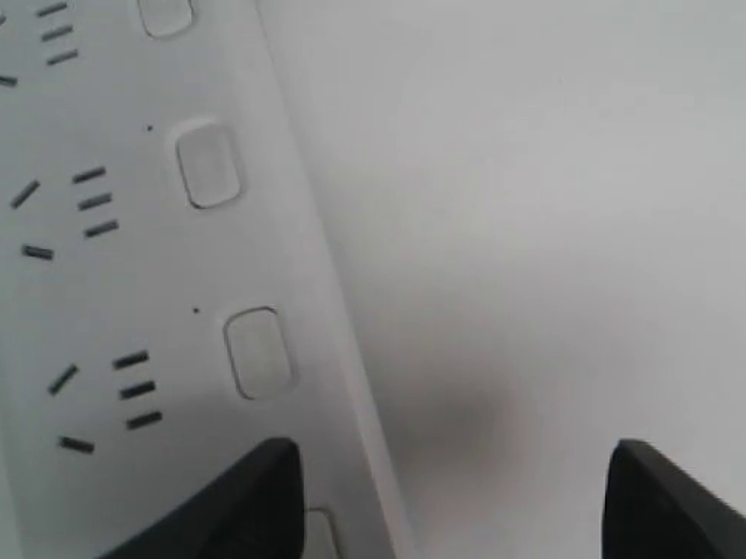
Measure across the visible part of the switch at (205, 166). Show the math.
Real span ≈ 1.1 cm
Edge pixels: (183, 173), (234, 158)
Apparent span = √((234 - 183)² + (173 - 158)²) = 53 px
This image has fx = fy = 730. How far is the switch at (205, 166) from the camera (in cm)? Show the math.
Distance from the camera = focal length · real span / apparent span = 730 · 1.1 / 53 = 15.2 cm
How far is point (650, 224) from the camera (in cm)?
17.4
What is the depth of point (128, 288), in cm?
15.3
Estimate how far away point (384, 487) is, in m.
0.153
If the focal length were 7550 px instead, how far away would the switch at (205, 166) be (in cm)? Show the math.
Distance from the camera = focal length · real span / apparent span = 7550 · 1.1 / 53 = 156.7 cm
